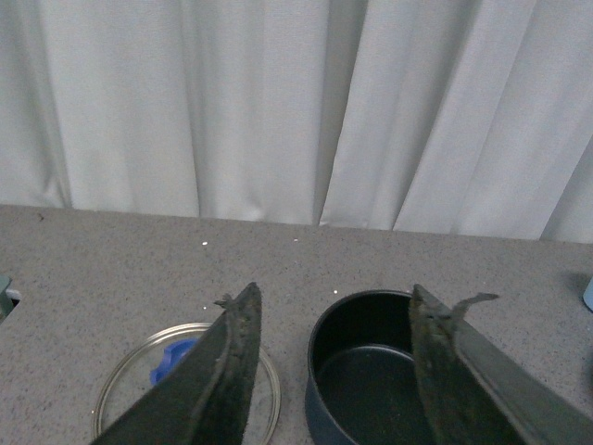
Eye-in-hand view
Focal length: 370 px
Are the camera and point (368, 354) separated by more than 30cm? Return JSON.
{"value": true}
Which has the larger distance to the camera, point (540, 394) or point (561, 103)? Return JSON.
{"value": "point (561, 103)"}
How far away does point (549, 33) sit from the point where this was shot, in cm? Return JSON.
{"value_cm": 45.6}
